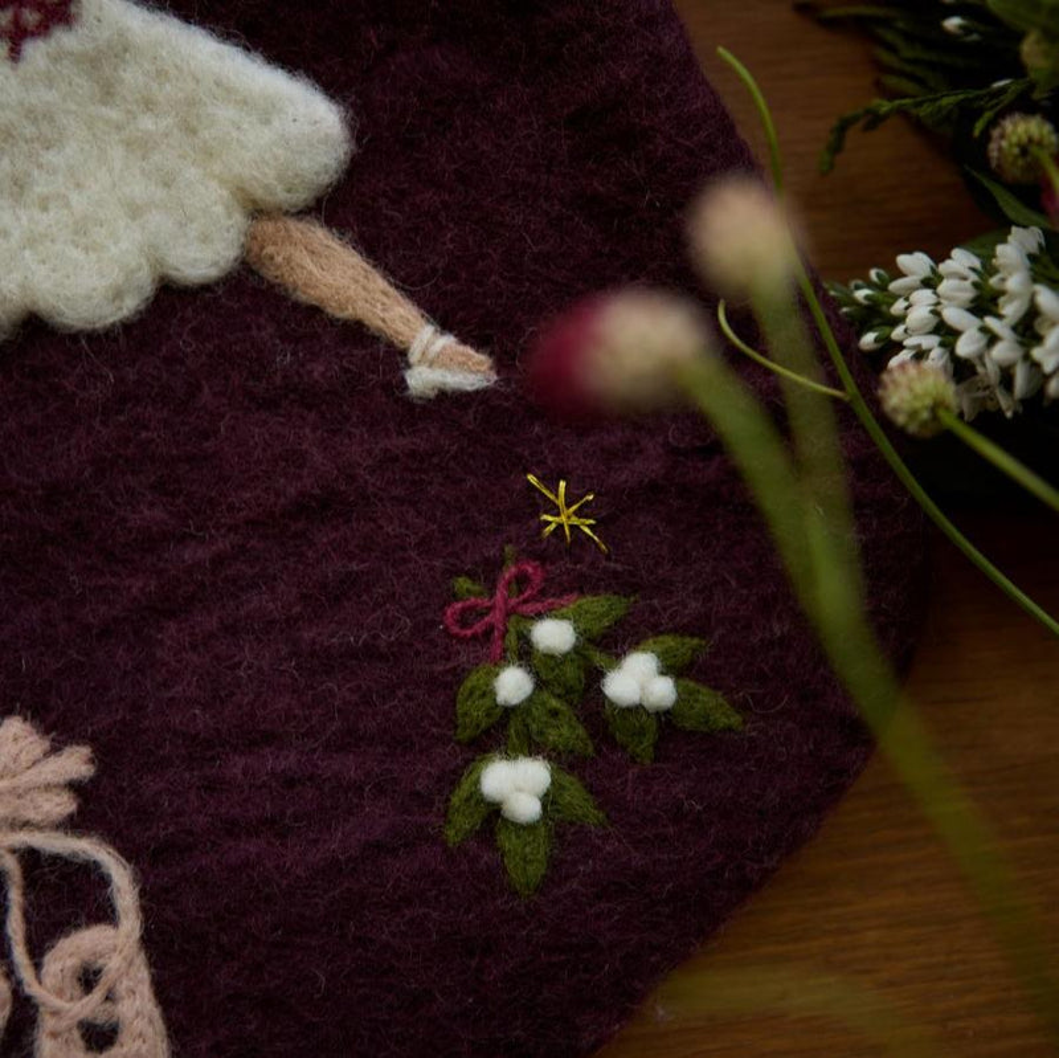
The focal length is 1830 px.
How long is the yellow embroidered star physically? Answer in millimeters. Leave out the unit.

22

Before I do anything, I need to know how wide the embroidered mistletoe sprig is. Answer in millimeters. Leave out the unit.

55

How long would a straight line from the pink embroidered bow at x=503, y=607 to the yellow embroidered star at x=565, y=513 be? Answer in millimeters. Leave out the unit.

23

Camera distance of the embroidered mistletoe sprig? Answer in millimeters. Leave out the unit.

363

